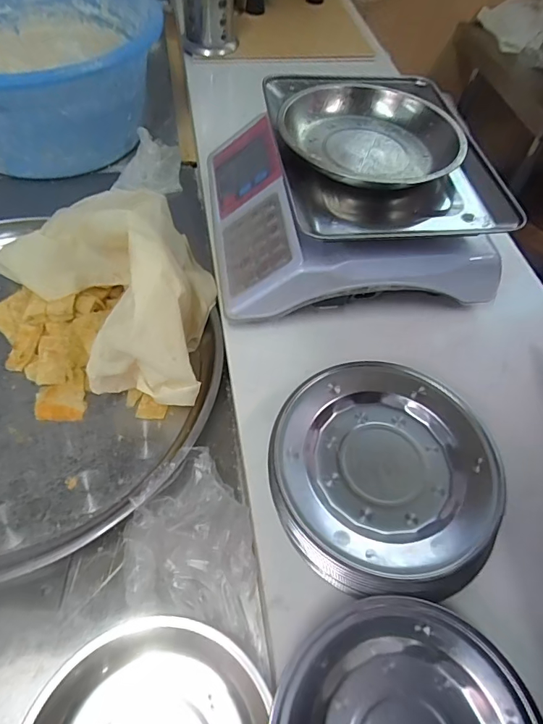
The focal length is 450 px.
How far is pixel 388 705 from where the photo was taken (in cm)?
32.3

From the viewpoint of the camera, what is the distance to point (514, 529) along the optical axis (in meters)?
0.47

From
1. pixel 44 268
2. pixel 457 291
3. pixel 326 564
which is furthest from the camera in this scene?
pixel 44 268

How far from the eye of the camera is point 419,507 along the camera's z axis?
1.306ft

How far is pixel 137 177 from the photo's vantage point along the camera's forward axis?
841 millimetres

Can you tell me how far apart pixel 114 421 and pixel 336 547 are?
1.075 ft

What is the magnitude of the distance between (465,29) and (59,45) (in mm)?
1338

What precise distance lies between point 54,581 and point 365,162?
57.8cm

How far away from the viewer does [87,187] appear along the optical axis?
867 millimetres

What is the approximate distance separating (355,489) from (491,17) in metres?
1.75

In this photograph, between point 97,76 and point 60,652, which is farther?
point 97,76

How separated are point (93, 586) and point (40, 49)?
0.98 metres

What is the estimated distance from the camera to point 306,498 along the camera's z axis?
1.273 ft

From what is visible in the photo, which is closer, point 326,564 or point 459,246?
point 326,564

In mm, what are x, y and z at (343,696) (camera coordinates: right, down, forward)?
(52, 239, 322)

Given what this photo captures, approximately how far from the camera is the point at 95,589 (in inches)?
18.24

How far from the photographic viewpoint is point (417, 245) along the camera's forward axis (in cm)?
48.0

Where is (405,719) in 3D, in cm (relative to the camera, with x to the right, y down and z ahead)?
(9.5, 25.4, 32.0)

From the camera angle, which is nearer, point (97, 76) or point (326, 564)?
point (326, 564)

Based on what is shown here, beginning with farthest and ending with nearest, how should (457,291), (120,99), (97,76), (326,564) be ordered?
(120,99) → (97,76) → (457,291) → (326,564)

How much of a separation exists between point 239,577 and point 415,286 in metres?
0.37

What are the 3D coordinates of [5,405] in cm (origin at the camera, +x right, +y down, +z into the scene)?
(-33.7, 5.5, 57.0)

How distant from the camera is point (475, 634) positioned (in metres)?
0.34
